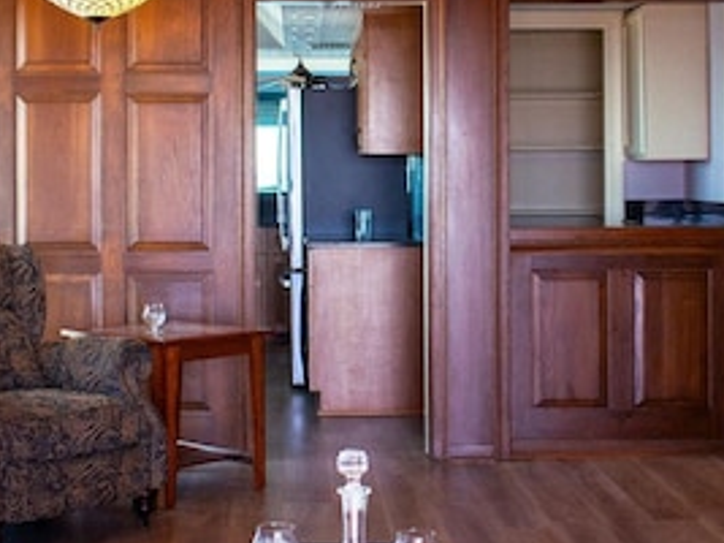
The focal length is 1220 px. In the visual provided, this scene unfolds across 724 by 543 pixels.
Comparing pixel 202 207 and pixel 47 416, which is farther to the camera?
pixel 202 207

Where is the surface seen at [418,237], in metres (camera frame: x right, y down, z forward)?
(0.35, -0.21, 7.52)

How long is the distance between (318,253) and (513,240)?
1384 mm

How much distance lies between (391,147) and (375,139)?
104 mm

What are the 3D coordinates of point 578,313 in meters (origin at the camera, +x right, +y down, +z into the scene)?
(1.04, 0.20, 5.84)

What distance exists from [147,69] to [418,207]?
7.75 ft

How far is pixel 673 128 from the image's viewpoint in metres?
7.01

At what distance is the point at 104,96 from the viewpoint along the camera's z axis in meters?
5.77

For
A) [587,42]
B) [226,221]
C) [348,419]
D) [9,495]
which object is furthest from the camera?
[587,42]

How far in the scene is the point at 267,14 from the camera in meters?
9.12

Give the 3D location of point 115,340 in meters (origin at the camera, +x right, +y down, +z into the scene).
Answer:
(-0.93, 0.26, 4.69)

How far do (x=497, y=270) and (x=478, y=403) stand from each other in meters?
0.64

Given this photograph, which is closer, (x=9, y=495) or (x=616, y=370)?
(x=9, y=495)

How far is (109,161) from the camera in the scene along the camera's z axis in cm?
578

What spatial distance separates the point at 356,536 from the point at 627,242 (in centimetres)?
377

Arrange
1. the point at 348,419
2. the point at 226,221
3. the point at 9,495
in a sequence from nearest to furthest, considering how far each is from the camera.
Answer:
1. the point at 9,495
2. the point at 226,221
3. the point at 348,419

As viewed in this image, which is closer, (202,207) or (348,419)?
(202,207)

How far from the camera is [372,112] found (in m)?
6.96

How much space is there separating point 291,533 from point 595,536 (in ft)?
7.48

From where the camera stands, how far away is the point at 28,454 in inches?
166

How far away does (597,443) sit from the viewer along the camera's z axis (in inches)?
230

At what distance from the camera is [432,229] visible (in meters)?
5.75

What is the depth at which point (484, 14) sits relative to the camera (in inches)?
225
